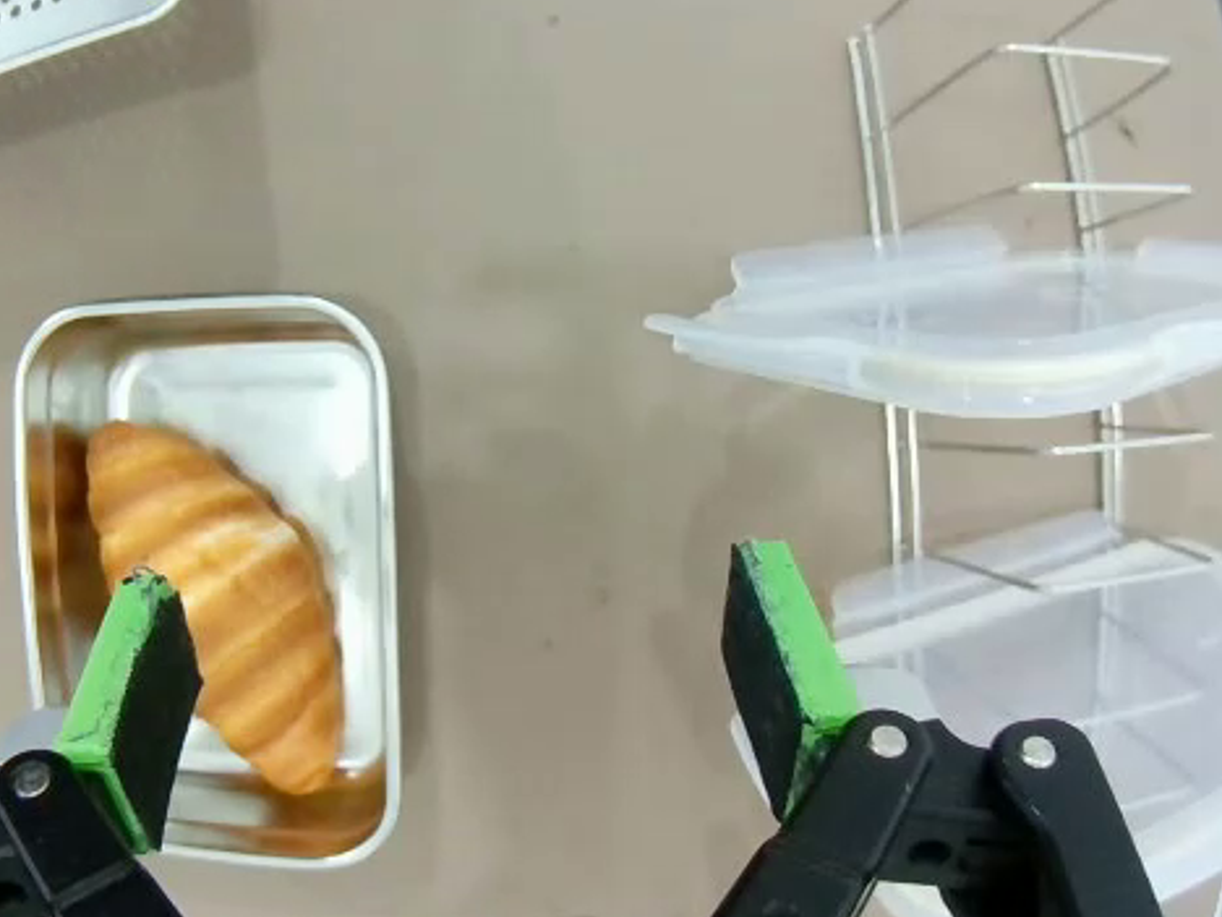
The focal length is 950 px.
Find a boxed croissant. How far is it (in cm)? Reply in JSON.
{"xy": [199, 434], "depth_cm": 34.1}
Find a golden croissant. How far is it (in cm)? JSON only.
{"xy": [171, 505], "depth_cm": 30.6}
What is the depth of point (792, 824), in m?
0.08
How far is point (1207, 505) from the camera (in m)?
0.31
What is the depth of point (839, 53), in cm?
32.5
